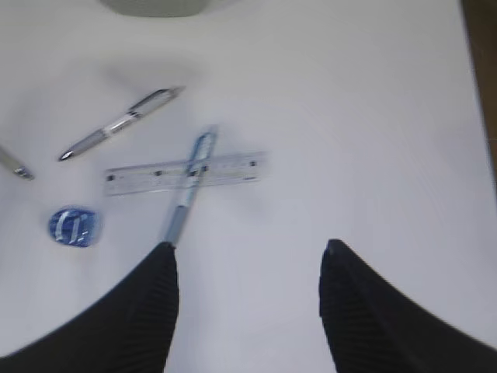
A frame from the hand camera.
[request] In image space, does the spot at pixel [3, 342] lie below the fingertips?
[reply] yes
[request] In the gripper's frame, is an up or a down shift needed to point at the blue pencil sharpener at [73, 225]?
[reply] down
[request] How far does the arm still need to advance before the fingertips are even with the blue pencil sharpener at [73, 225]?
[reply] 8.7 inches
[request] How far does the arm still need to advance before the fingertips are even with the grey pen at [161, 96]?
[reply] 12.2 inches
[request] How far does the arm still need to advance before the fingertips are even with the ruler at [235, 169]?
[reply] 10.5 inches
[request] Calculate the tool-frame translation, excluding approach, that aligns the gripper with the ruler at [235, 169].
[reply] left 0.3 inches / down 3.5 inches
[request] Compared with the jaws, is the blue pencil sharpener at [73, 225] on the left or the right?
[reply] left
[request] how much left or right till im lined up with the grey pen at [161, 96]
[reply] left 3.4 inches
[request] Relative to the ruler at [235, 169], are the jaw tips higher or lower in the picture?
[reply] lower
